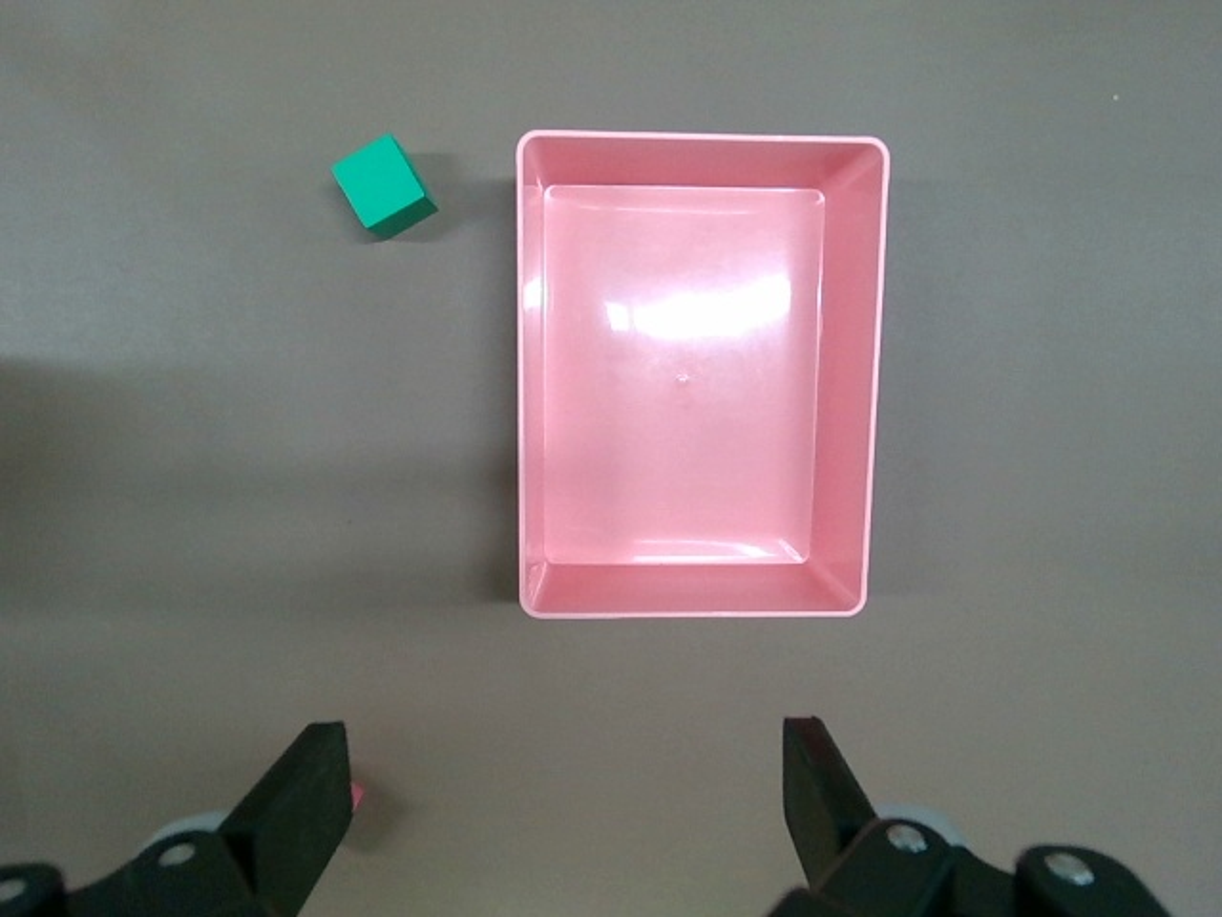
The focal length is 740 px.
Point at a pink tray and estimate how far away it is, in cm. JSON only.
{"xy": [701, 272], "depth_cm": 57.1}
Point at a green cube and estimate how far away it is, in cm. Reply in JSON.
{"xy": [384, 190], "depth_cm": 50.9}
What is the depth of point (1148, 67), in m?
0.559
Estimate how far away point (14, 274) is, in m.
0.557
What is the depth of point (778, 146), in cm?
47.8
